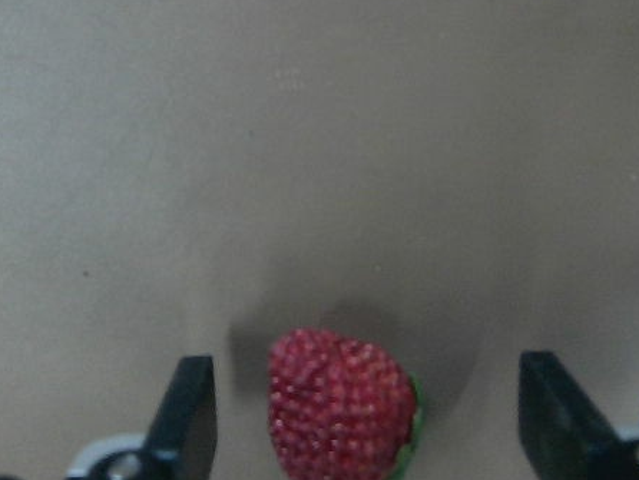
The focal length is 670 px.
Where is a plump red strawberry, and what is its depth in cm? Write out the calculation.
Position in the image: (343, 410)
Opposite edges: (270, 406), (416, 409)
Size in the image = √((416 - 270)² + (409 - 406)²) = 146 px
Physical size ≈ 2.9 cm
Distance = focal length · physical size / size in the image = 670 · 2.9 / 146 = 13.3 cm
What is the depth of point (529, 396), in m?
0.14
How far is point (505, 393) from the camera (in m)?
0.16
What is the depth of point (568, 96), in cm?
14.1
